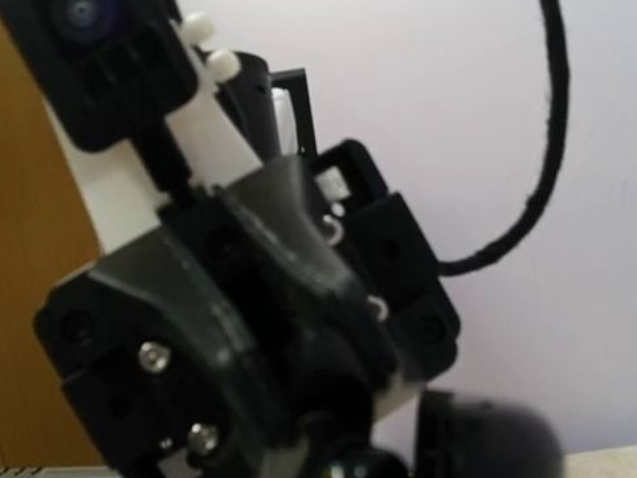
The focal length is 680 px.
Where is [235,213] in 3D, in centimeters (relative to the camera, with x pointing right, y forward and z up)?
(-1.8, 14.2, 0.5)

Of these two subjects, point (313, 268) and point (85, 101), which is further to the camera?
point (85, 101)

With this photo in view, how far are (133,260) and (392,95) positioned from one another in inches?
25.87

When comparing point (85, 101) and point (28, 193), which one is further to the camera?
point (28, 193)

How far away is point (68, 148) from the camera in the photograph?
17.4cm

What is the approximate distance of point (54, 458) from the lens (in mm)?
1508

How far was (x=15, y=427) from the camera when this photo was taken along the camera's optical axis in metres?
1.502

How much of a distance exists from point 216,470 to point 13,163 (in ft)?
4.549

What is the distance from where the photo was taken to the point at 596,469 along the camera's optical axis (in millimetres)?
697

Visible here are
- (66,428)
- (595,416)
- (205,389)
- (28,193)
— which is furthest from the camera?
(66,428)

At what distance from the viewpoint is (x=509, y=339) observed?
787 millimetres

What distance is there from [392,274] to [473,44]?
623 mm

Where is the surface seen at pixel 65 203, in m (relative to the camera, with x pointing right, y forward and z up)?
(-0.524, 1.353, 0.076)

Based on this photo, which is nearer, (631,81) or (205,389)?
(205,389)

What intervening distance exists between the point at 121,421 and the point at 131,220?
0.176 ft

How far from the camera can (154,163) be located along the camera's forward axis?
6.93 inches

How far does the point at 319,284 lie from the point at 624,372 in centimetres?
78.5

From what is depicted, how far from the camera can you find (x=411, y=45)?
75.0 centimetres

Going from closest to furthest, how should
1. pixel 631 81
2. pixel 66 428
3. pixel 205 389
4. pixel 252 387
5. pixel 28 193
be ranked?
pixel 252 387 → pixel 205 389 → pixel 631 81 → pixel 28 193 → pixel 66 428

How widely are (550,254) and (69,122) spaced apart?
696 mm

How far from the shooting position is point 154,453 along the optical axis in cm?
16.7

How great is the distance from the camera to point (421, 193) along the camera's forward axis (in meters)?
0.777

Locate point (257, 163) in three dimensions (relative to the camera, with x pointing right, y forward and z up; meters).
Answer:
(-0.017, 0.190, 0.021)
